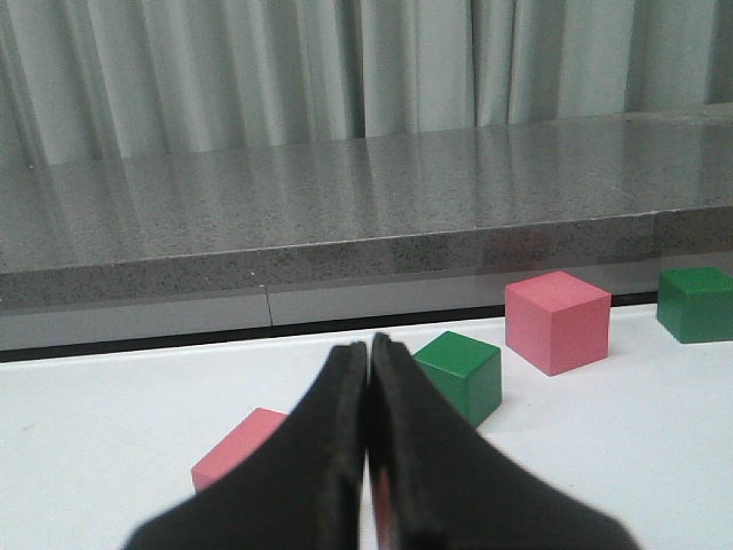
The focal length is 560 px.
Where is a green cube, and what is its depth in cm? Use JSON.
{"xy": [460, 375], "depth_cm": 38.8}
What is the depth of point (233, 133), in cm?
112.2
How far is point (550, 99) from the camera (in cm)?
112.1
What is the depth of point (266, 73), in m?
1.037
